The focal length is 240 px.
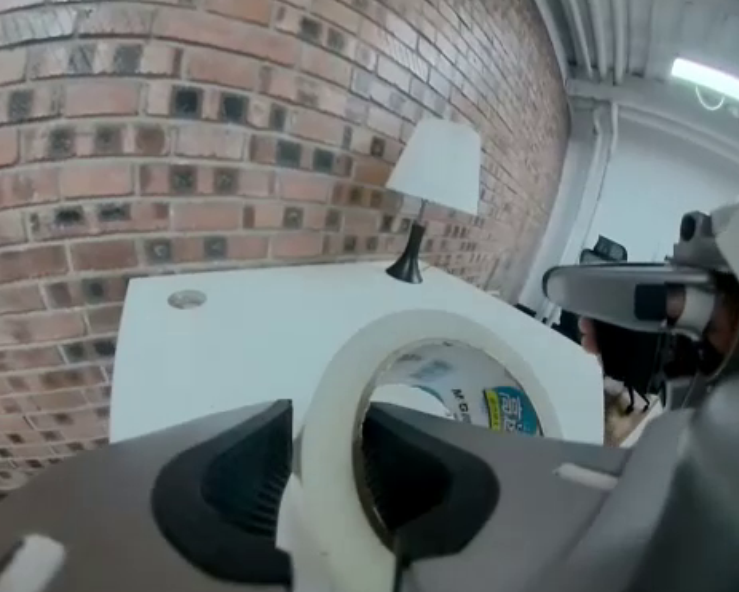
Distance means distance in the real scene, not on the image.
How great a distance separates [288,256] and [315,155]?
0.212 metres

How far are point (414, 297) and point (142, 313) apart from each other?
1.567ft

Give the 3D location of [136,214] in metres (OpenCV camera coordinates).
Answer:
(-0.342, -0.122, 0.242)

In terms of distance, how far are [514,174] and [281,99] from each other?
130.4 centimetres

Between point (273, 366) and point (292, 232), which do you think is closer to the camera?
point (273, 366)

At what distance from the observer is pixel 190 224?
1.022ft

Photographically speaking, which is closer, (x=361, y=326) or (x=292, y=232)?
(x=361, y=326)

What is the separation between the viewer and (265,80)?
28.0 centimetres

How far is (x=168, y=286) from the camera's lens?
29.1cm

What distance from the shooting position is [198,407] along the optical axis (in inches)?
6.42

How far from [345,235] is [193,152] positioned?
36.6 cm

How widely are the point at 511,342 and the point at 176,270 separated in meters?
0.622

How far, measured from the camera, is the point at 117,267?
249 mm

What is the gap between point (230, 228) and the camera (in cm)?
36.5

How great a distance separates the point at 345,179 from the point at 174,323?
1.401 feet

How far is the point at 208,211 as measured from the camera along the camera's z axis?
32.4cm

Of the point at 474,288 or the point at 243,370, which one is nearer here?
the point at 243,370

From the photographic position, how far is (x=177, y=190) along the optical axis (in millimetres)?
274

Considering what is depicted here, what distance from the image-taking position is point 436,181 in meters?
0.442

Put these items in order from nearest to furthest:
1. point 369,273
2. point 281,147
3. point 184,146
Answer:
point 184,146 → point 281,147 → point 369,273

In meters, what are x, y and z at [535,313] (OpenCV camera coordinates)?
(1.889, 0.210, 2.575)

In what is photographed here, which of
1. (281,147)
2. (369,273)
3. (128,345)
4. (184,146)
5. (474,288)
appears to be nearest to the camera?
(128,345)

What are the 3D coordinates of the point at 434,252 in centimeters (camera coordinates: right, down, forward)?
(24.4, -15.7, 88.9)
